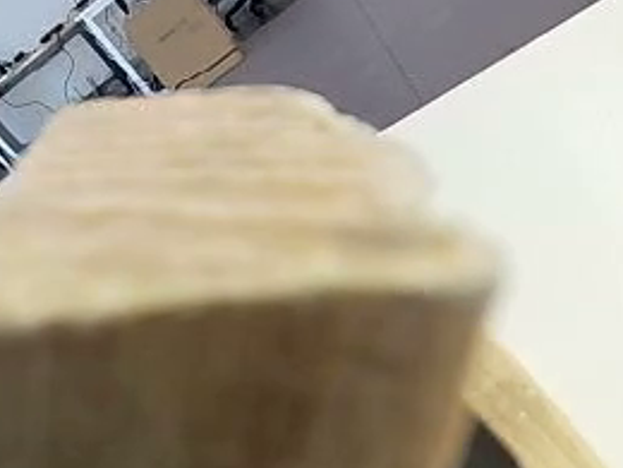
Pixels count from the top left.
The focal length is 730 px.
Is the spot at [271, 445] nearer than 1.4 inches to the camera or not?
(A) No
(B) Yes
A
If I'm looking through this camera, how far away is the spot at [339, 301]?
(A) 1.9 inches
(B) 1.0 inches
A
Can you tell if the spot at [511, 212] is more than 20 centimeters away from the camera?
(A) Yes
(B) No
A
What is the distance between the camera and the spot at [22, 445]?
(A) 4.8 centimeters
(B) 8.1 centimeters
A
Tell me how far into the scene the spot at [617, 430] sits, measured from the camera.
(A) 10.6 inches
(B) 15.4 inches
A
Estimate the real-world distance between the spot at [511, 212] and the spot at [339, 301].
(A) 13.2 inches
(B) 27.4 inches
A
